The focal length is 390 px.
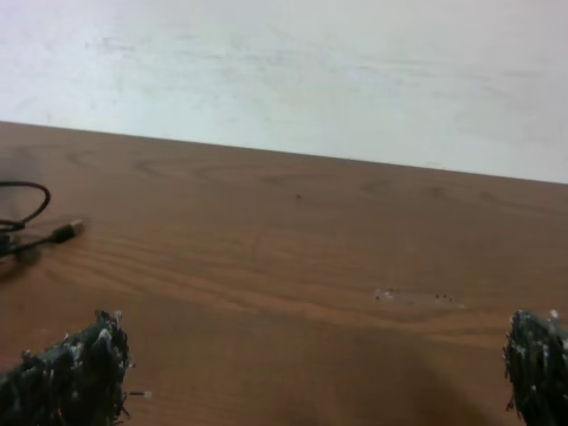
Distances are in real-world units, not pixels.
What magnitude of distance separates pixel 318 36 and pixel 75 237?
38.8 cm

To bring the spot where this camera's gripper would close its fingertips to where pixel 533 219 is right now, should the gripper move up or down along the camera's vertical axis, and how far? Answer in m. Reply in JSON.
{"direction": "up", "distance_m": 0.026}

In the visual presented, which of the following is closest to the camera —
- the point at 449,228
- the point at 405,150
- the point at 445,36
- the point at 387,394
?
the point at 387,394

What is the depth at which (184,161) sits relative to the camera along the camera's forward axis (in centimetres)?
57.8

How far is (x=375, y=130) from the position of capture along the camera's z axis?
0.565 m

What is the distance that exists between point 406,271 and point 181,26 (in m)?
0.453

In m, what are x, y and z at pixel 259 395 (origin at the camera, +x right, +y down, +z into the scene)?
(-0.016, 0.125, 0.263)

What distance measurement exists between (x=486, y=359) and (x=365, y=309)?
10.2 centimetres

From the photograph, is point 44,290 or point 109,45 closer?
point 44,290

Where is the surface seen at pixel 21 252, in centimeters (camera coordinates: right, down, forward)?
(-25.4, 3.9, 38.9)

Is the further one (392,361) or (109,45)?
(109,45)

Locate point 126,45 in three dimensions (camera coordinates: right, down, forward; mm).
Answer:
(-233, -249, 582)

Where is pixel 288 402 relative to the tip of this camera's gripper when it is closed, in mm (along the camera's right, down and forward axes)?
(-3, 93, 163)

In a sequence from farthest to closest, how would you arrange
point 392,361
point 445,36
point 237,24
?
point 237,24 > point 445,36 > point 392,361

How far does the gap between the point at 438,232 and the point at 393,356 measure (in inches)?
7.66

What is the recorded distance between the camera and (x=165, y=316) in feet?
1.058

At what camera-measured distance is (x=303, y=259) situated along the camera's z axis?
0.387 metres

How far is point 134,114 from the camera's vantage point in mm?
636

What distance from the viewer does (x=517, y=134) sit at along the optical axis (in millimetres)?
531

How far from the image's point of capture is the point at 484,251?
0.406 m

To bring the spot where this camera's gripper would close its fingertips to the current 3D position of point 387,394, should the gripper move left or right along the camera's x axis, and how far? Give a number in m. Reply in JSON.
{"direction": "right", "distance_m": 0.066}

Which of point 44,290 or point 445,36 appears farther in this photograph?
point 445,36

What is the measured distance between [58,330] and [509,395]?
340 millimetres

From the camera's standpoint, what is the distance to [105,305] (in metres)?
0.331

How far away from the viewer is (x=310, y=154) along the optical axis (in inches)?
23.82

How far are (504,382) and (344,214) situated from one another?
24.4cm

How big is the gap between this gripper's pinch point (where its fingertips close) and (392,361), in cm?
22.1
